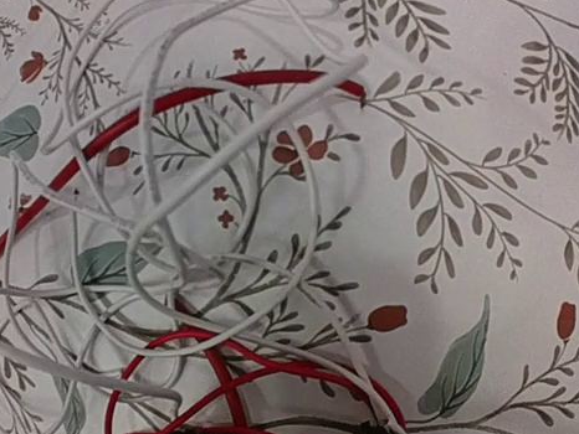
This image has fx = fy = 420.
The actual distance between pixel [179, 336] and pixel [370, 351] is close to 0.049m.
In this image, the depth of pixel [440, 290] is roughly 0.099m.
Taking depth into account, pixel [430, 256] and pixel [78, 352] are 0.099m apart.
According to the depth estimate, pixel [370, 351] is 0.099m from the camera.
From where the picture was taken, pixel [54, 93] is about 0.117m away.
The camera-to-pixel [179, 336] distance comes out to 0.103m.
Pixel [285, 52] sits 0.110m from the camera.
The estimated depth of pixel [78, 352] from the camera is 0.106m.
